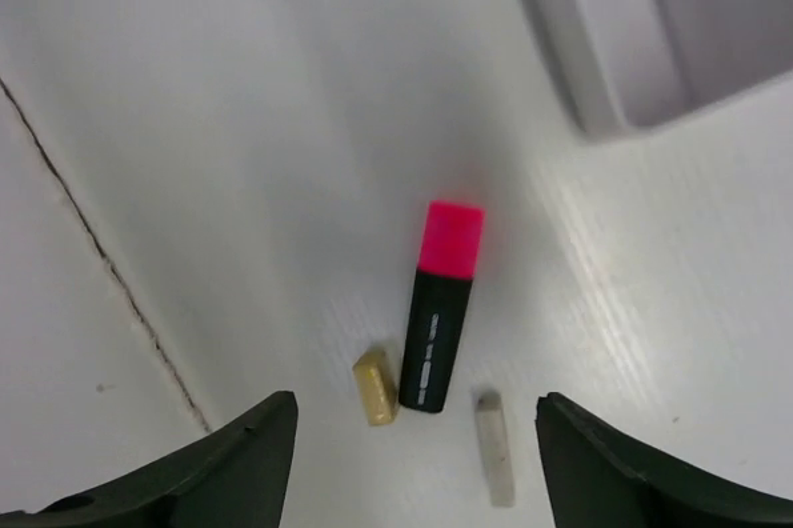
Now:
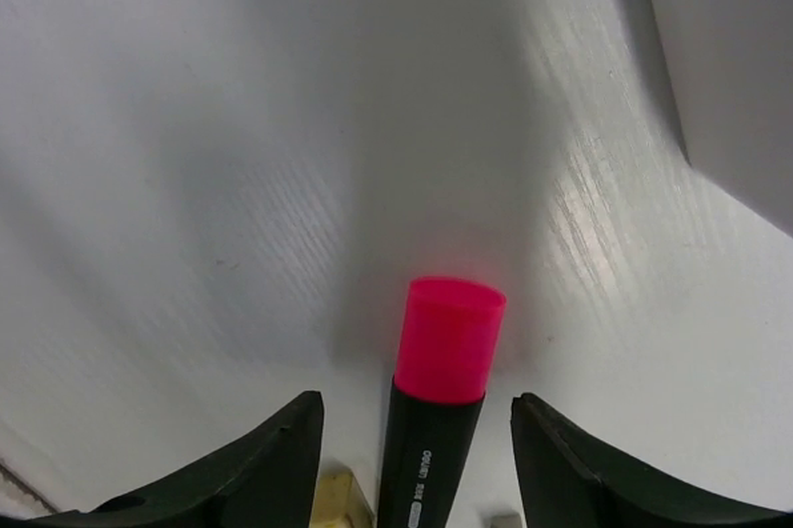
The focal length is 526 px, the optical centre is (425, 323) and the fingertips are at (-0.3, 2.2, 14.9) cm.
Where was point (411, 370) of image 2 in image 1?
[428, 253]
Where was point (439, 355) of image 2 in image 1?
[445, 241]
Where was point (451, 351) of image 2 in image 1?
[453, 238]
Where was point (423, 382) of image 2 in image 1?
[436, 261]
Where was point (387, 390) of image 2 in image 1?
[412, 281]
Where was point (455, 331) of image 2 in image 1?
[455, 224]
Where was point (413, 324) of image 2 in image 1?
[431, 223]
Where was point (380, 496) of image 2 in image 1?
[402, 370]
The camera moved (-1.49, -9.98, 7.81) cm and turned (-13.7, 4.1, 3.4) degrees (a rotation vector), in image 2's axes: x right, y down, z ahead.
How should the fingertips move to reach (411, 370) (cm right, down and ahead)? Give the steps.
Same point in image 1: (428, 253)
Lens distortion: small
With the camera's turn undone = (428, 253) rotated by (13.7, -4.1, -3.4) degrees = (381, 119)
Parallax in y = 119 - 370 = -251 px
Pixels from centre = 119 - 323 = -204 px
Depth = (focal length × move down - pixels from centre × move ahead) / parallax = (526 × (-9.98) - (-204) × 7.81) / (-251) = (-5249.48 - (-1593.24)) / (-251) = -3656.24 / (-251) = 14.6 cm
Right of the camera = (x - centre x) × depth / focal length = (411 - 425) × 14.6 / 526 = -0.4 cm
Down from the camera = (y - centre y) × depth / focal length = (370 - 323) × 14.6 / 526 = 1.3 cm
Offset = (right, down, depth) - fingertips = (-0.4, 1.3, 14.6) - (-0.3, 2.2, 14.9) = (-0.1, -0.9, -0.3) cm
Would the fingertips close on that exact spot? yes
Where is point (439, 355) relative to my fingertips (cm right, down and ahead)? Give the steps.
Same point in image 1: (445, 241)
Lens distortion: small
With the camera's turn undone = (445, 241) rotated by (13.7, -4.1, -3.4) degrees = (398, 104)
Parallax in y = 104 - 355 = -251 px
Pixels from centre = 104 - 323 = -219 px
Depth = (focal length × move down - pixels from centre × move ahead) / parallax = (526 × (-9.98) - (-219) × 7.81) / (-251) = (-5249.48 - (-1710.39)) / (-251) = -3539.09 / (-251) = 14.1 cm
Right of the camera = (x - centre x) × depth / focal length = (439 - 425) × 14.1 / 526 = 0.4 cm
Down from the camera = (y - centre y) × depth / focal length = (355 - 323) × 14.1 / 526 = 0.9 cm
Offset = (right, down, depth) - fingertips = (0.4, 0.9, 14.1) - (-0.3, 2.2, 14.9) = (0.7, -1.3, -0.8) cm
Would the fingertips close on that exact spot? maybe
